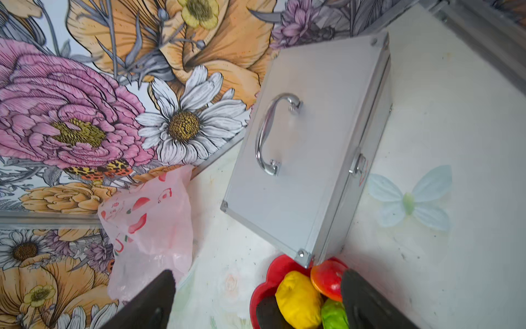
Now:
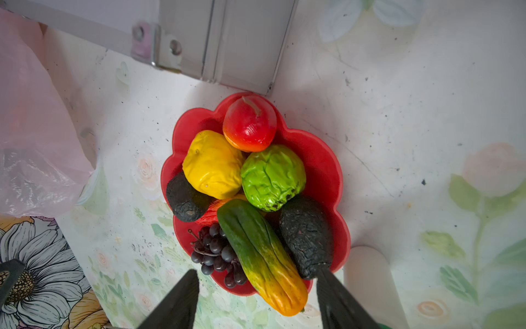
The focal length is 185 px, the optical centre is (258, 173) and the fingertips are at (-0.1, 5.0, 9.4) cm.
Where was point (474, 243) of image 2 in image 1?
out of view
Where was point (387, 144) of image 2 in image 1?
[451, 315]
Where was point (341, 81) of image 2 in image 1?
[398, 254]
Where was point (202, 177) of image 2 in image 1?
[293, 311]
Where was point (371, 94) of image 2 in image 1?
[425, 270]
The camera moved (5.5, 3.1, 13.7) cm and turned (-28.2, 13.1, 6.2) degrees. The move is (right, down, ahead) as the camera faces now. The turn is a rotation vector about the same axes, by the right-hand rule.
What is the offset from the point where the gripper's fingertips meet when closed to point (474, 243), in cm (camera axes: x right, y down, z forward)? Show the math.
In image 1: out of view, so can't triangulate
Depth by eye ≈ 18.4 cm
Right of the camera ≈ 21.6 cm
Down from the camera ≈ 6.4 cm
Offset = (right, down, depth) - fingertips = (21.6, 6.4, 18.4) - (-0.1, 5.0, 9.4) = (21.7, 1.4, 9.0) cm
Between the fingers? no
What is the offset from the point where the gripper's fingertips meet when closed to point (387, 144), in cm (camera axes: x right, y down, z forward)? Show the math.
In image 1: (451, 315)
Lens distortion: small, but non-square pixels can throw off triangulation
Depth by eye ≈ 19.3 cm
Right of the camera ≈ 13.6 cm
Down from the camera ≈ -2.8 cm
Offset = (right, down, depth) - fingertips = (13.6, -2.8, 19.3) - (-0.1, 5.0, 9.4) = (13.7, -7.8, 9.9) cm
Between the fingers? no
